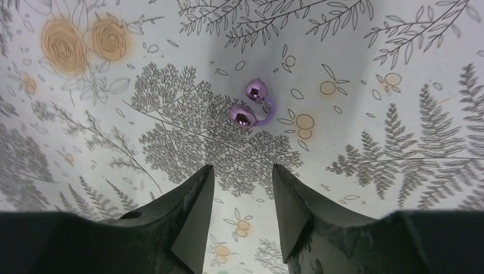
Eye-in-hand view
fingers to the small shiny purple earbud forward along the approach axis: 2.4cm
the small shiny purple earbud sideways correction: 0.1cm left
